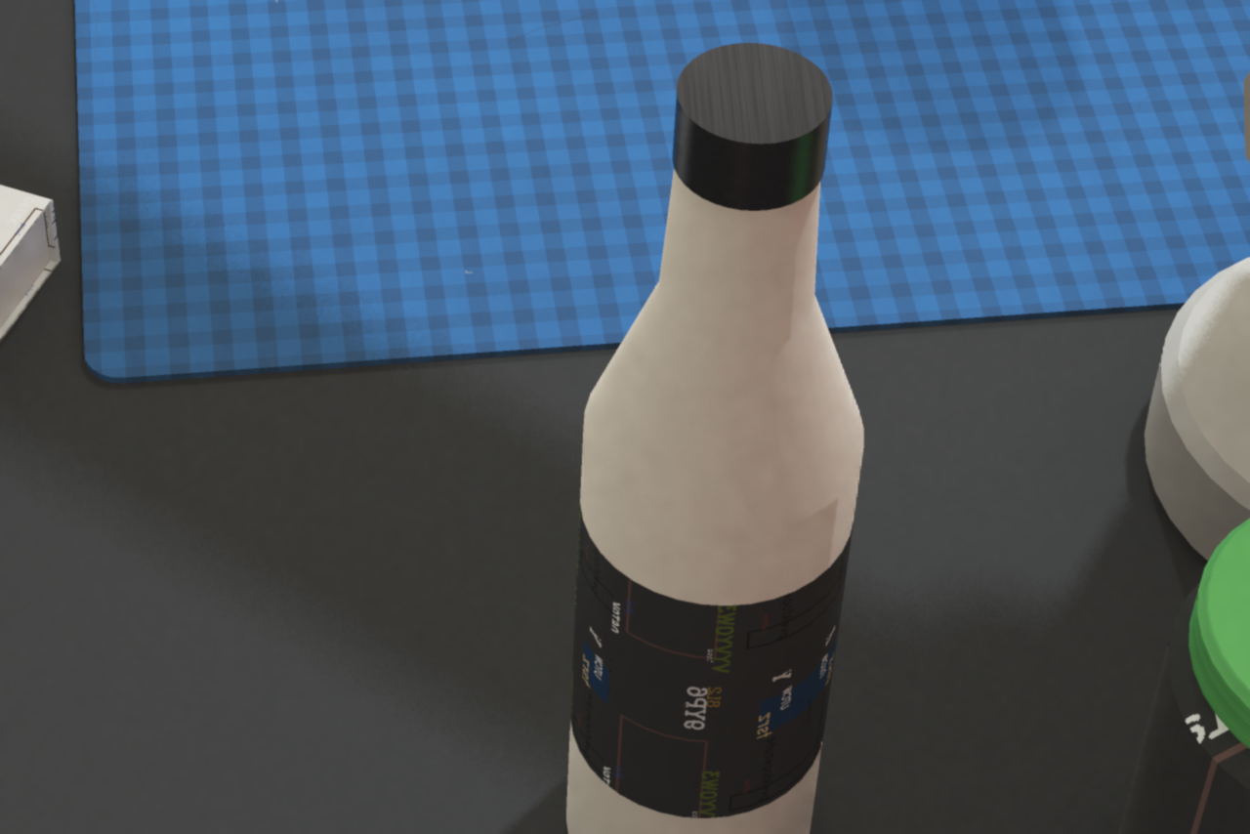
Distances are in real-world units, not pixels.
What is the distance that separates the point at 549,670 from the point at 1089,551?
5.94 inches

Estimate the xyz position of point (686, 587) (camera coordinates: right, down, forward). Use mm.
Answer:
(13, 36, 646)

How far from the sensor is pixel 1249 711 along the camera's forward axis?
64.1cm

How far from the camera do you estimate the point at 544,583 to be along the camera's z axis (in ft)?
2.63

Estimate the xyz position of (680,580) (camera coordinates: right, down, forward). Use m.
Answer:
(0.012, 0.034, 0.645)

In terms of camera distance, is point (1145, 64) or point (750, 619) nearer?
point (750, 619)

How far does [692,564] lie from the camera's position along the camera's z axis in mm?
640

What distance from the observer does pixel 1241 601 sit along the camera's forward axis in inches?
25.91

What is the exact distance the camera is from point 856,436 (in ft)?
2.12

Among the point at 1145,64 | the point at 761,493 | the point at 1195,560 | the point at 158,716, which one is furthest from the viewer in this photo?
the point at 1145,64

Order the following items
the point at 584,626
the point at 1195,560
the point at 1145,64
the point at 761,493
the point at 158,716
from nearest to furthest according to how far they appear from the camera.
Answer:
the point at 761,493, the point at 584,626, the point at 158,716, the point at 1195,560, the point at 1145,64

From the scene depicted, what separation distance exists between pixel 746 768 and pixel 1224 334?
21.7 centimetres

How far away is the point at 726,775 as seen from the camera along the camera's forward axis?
2.269 ft

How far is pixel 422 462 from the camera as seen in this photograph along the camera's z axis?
83.1 centimetres

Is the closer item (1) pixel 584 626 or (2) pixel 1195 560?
(1) pixel 584 626

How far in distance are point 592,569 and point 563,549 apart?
14.6 centimetres

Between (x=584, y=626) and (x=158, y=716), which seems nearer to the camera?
(x=584, y=626)

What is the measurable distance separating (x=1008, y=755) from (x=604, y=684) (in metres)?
0.13

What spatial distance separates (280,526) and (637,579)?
0.19 metres

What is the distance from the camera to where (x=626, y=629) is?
0.67 m

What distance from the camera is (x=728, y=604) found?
64.8cm

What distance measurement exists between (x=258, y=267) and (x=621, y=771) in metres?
0.24

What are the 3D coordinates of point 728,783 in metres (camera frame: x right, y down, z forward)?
(0.023, 0.083, 0.694)
